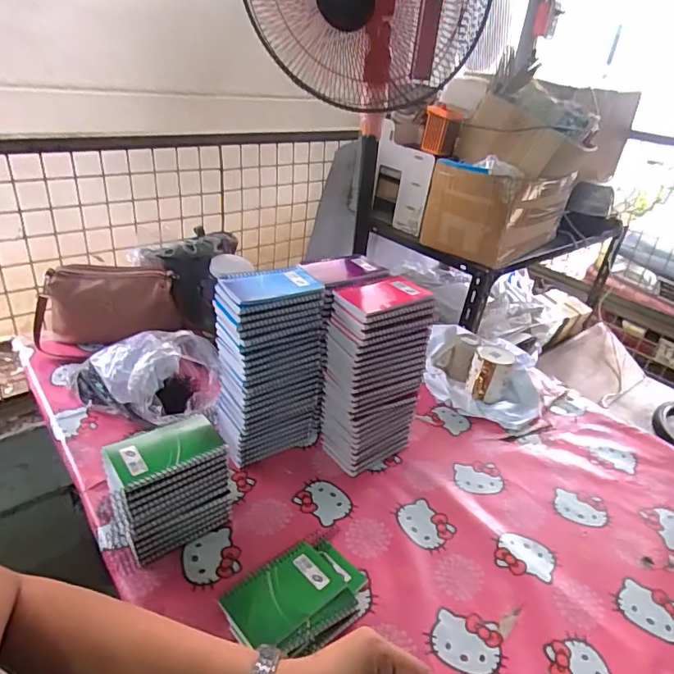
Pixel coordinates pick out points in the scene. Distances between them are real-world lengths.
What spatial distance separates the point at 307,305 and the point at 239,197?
650 mm

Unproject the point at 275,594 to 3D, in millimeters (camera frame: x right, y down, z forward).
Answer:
(-71, 301, 572)

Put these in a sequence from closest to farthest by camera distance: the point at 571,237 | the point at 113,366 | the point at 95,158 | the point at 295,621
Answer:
the point at 295,621, the point at 113,366, the point at 95,158, the point at 571,237

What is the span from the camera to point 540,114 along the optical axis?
119.4 cm

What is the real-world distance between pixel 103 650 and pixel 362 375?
44.5 cm

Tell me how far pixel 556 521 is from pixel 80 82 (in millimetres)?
2455

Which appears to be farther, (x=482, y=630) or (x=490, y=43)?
(x=490, y=43)

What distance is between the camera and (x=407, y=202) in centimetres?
130.5

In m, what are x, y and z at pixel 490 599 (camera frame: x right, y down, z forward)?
(0.196, 0.335, 0.624)

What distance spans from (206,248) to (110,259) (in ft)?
0.729

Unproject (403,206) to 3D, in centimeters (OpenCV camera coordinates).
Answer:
(17.9, -35.5, 132.9)

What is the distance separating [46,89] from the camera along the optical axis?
6.722ft

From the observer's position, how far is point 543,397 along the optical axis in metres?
1.007

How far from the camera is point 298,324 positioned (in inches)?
27.87

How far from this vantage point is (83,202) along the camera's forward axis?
0.997m

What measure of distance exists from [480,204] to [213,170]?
0.627 metres

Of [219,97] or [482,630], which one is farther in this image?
[219,97]

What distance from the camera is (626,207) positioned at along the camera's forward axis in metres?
1.535

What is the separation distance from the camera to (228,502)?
0.661 metres

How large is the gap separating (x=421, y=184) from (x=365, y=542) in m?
0.923

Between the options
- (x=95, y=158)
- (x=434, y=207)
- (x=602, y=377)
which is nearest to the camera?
(x=95, y=158)

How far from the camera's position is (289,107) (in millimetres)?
2507
